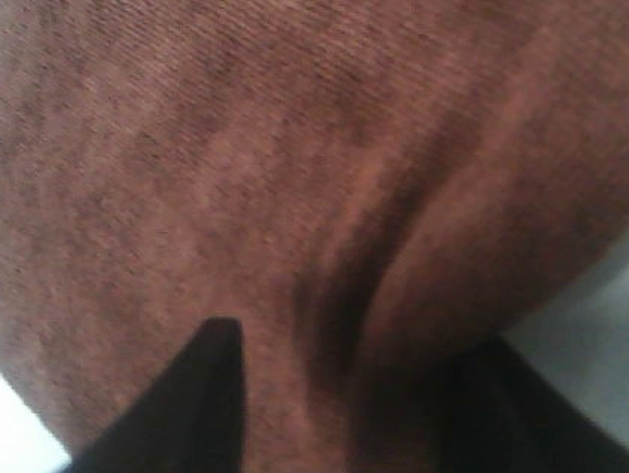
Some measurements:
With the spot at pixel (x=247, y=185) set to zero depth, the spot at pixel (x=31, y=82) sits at 0.034 meters.
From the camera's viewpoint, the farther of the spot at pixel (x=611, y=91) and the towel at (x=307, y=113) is the towel at (x=307, y=113).
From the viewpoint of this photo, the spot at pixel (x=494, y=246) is 0.106 meters away.
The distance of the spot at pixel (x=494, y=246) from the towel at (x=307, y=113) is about 0.040 meters.
